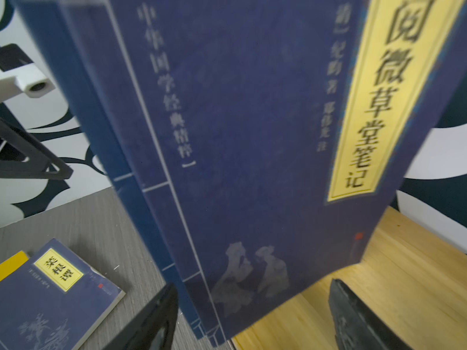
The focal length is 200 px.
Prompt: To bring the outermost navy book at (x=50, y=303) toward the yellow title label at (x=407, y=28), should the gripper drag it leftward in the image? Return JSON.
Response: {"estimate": "no"}

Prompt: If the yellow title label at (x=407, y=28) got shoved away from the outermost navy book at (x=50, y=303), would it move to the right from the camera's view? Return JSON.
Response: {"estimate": "yes"}

